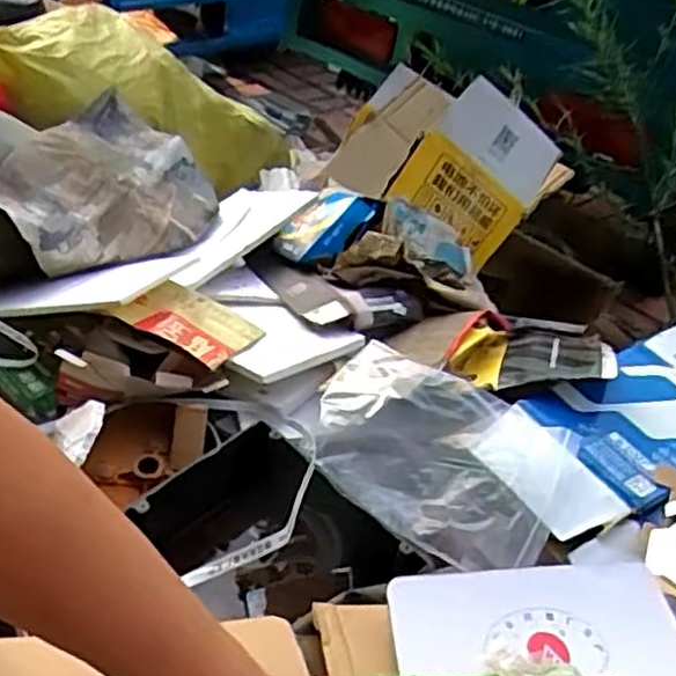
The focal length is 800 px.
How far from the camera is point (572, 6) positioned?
123.6 cm

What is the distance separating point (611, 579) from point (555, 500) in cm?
15.8

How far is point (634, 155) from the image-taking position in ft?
4.45

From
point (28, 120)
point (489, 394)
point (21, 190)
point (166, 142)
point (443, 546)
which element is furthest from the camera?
point (166, 142)

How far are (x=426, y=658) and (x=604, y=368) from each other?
1.529ft

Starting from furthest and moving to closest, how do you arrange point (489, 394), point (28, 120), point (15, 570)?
point (28, 120) > point (489, 394) > point (15, 570)

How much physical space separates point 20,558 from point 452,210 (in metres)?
1.03

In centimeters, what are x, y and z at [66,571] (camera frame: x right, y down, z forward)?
(-11.9, 10.3, 34.4)

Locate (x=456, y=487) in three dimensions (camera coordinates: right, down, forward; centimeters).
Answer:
(12.6, 16.0, 84.4)

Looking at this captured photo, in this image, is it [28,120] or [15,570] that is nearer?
[15,570]

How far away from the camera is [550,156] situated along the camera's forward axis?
1.27 m

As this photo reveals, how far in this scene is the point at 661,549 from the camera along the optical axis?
771 millimetres

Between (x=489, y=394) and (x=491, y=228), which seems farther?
(x=491, y=228)

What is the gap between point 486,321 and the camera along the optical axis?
3.496 ft

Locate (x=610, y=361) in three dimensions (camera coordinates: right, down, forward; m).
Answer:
(0.329, 0.029, 0.967)

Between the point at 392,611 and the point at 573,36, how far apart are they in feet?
3.30

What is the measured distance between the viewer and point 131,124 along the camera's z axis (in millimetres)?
1308

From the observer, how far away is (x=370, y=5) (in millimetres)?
1789

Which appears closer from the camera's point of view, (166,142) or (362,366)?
(362,366)

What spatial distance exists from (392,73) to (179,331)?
0.94 meters

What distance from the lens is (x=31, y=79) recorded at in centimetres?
126.5

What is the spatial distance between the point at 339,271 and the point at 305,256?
0.228 feet

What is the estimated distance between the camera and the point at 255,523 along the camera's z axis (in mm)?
840
